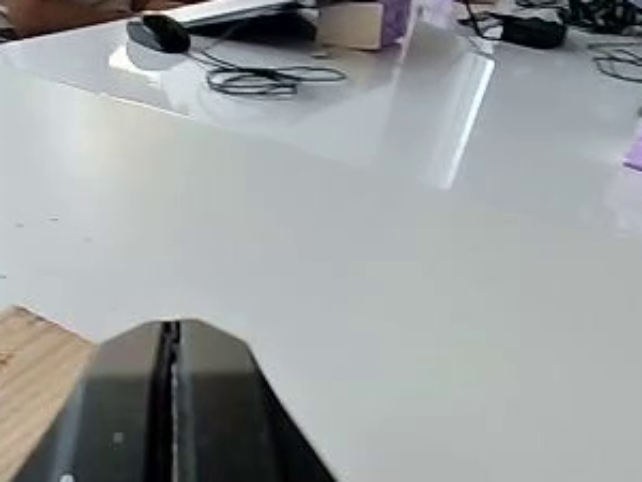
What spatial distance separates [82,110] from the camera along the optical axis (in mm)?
573

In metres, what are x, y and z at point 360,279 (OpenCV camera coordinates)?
(0.022, 0.022, 0.382)

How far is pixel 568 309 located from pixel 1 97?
504 millimetres

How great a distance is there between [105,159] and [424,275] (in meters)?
0.26

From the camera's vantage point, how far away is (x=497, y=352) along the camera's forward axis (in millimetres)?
339

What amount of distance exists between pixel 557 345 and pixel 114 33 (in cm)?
71.7

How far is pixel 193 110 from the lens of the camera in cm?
62.0

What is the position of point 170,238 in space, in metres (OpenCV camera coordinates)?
(-0.093, -0.002, 0.392)

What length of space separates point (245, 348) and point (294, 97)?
635mm

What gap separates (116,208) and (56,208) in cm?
3.9

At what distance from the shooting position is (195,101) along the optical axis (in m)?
0.64

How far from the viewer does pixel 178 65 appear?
0.76 meters

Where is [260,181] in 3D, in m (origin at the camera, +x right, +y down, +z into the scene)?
(-0.046, -0.044, 0.488)

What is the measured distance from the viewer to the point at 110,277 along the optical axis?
343 millimetres

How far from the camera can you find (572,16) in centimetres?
121.9

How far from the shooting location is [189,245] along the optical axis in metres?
0.39

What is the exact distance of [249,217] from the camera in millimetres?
434
